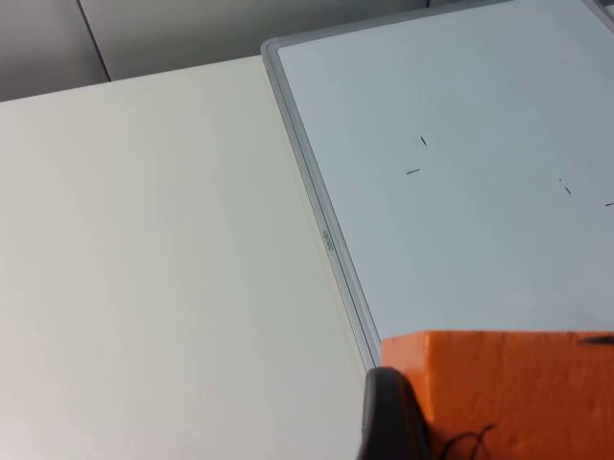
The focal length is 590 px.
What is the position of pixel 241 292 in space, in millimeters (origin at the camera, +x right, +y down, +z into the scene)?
(-58, 43, 489)

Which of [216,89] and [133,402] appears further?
[216,89]

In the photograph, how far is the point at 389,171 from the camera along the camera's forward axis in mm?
555

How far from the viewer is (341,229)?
1.704ft

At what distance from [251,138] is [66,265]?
0.701 ft

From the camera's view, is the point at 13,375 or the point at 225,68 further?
the point at 225,68

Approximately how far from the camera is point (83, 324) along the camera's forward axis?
1.570ft

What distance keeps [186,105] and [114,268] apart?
8.26 inches

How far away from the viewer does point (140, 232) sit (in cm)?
53.1

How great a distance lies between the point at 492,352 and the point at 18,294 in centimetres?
48.3

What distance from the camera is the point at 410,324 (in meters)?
0.460

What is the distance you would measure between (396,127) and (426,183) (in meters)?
0.077

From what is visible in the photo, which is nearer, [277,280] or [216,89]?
[277,280]

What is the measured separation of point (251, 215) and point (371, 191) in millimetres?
113

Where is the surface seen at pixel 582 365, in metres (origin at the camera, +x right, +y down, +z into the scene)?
(0.047, 0.022, 0.102)

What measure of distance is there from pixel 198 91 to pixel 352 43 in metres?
0.183

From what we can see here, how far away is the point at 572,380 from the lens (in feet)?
0.335

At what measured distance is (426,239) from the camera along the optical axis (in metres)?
0.507

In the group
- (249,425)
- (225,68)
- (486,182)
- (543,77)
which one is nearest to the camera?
(249,425)

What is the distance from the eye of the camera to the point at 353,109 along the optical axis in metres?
0.608

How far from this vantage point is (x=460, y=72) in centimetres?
63.3

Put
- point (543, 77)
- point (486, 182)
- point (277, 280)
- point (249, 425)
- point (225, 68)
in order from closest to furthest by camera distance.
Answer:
point (249, 425) < point (277, 280) < point (486, 182) < point (543, 77) < point (225, 68)

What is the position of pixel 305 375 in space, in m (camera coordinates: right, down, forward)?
(-0.004, 0.102, 0.444)
